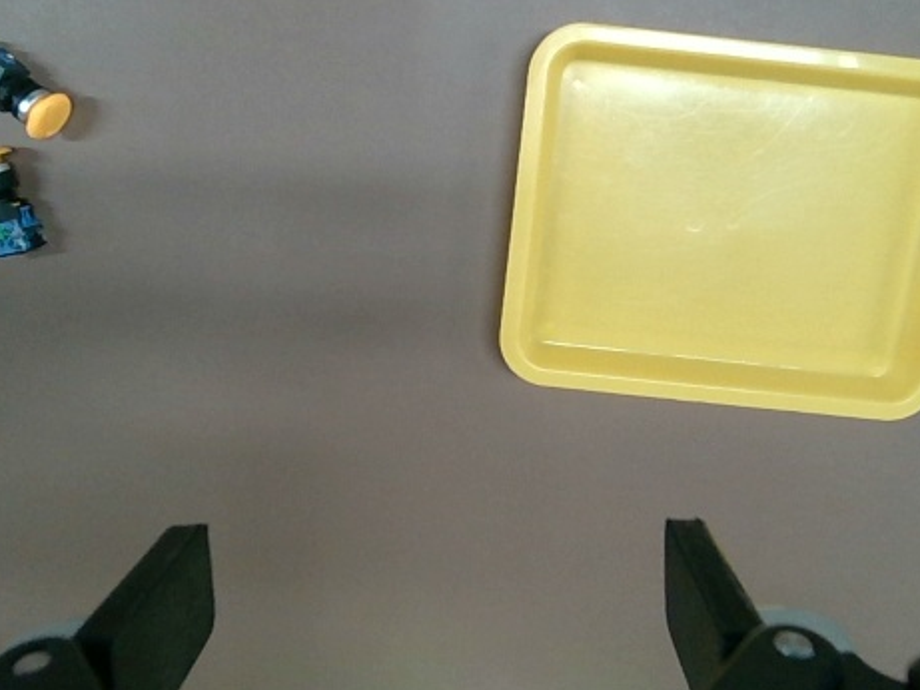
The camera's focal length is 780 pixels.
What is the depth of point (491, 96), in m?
0.564
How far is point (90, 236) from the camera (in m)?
0.592
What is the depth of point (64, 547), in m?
0.646
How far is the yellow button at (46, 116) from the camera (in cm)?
54.9
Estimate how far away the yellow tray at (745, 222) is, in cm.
57.0
